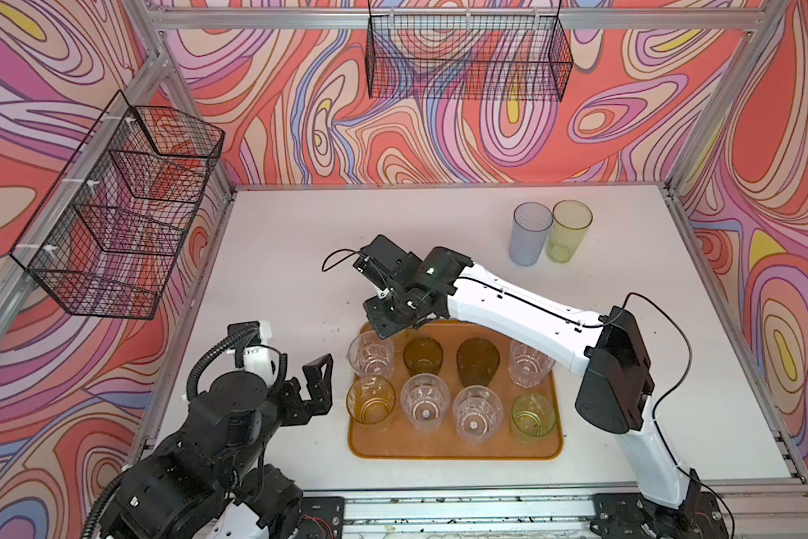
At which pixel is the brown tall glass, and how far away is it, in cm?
(477, 358), 85.6 cm
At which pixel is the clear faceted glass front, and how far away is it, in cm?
(425, 397), 87.0 cm
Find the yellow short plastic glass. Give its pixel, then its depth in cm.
(370, 399), 87.0 cm
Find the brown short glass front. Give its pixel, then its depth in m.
(421, 354), 0.858 m
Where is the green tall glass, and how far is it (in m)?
(571, 218), 0.983 m
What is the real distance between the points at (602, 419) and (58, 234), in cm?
76.0
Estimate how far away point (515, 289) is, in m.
0.568
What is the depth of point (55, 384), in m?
0.704
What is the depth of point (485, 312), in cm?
56.5
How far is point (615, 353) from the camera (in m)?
0.570
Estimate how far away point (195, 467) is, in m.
0.478
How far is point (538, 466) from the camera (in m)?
0.814
